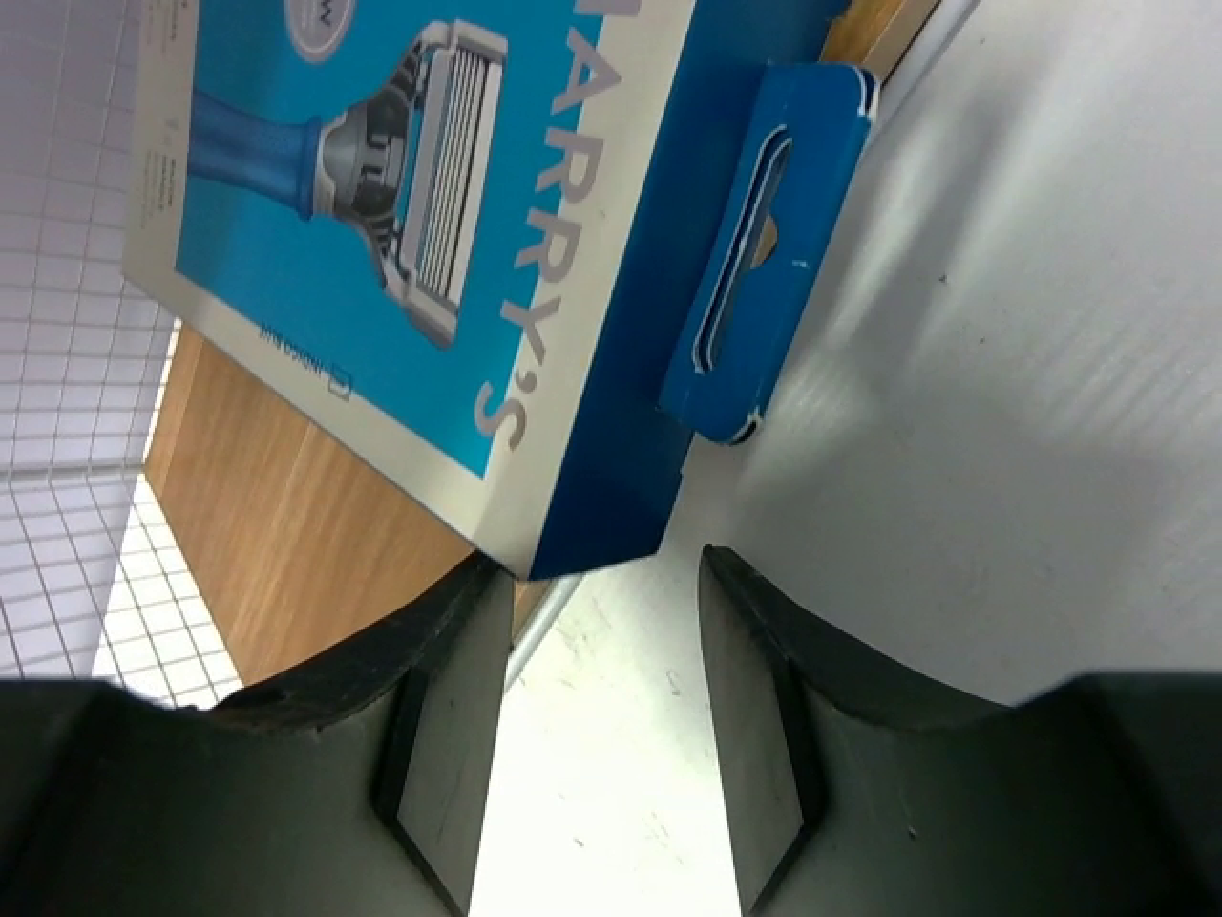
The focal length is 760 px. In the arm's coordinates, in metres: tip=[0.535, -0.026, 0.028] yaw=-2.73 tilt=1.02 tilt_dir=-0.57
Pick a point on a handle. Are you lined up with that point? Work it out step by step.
Handle: pixel (812, 119)
Going straight down, the gripper lands at: (646, 538)
Error right in the image ~ 0.052 m
Error up in the image ~ 0.067 m
Image right, in the arm's axes = (cos(yaw), sin(yaw)) = (cos(-2.73), sin(-2.73)) = (-0.916, -0.400)
Image up, in the arm's axes = (-sin(yaw), cos(yaw)) = (0.400, -0.916)
Move = error right * image right + error up * image up = 0.052 * (-0.916, -0.400) + 0.067 * (0.400, -0.916) = (-0.021, -0.082) m
Goal = tip + move = (0.535, -0.026) + (-0.021, -0.082) = (0.514, -0.108) m
Distance to move = sqrt((-0.021)**2 + (-0.082)**2) = 0.085 m
Lined up (within 0.02 m)? 0.085 >= 0.02, so no
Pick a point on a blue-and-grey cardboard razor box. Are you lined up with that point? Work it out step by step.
Blue-and-grey cardboard razor box: pixel (510, 239)
Going straight down, the gripper lands at: (646, 538)
Error right in the image ~ 0.011 m, after correcting for the viewing angle (in raw pixels, the point is left of the landing spot)
Error up in the image ~ 0.054 m
Image right, in the arm's axes = (cos(yaw), sin(yaw)) = (cos(-2.73), sin(-2.73)) = (-0.916, -0.400)
Image up, in the arm's axes = (-sin(yaw), cos(yaw)) = (0.400, -0.916)
Move = error right * image right + error up * image up = 0.011 * (-0.916, -0.400) + 0.054 * (0.400, -0.916) = (0.012, -0.054) m
Goal = tip + move = (0.535, -0.026) + (0.012, -0.054) = (0.547, -0.080) m
Distance to move = sqrt(0.012**2 + (-0.054)**2) = 0.055 m
Lined up (within 0.02 m)? 0.055 >= 0.02, so no
